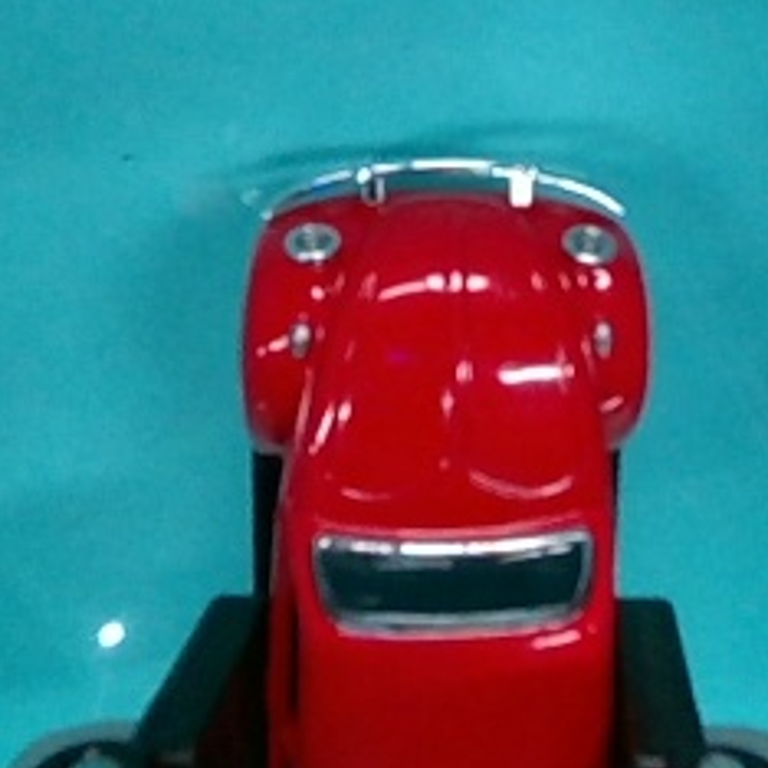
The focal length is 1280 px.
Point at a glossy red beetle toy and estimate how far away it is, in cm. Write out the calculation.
Location: (444, 310)
Opposite edges: (267, 572), (612, 572)
Apparent size = 612 - 267 = 345 px
Physical size ≈ 3.7 cm
Distance from the camera = focal length * physical size / apparent size = 1280 * 3.7 / 345 = 13.7 cm
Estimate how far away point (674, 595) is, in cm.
21.0
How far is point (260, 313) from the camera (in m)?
0.148
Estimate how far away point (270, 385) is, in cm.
14.7
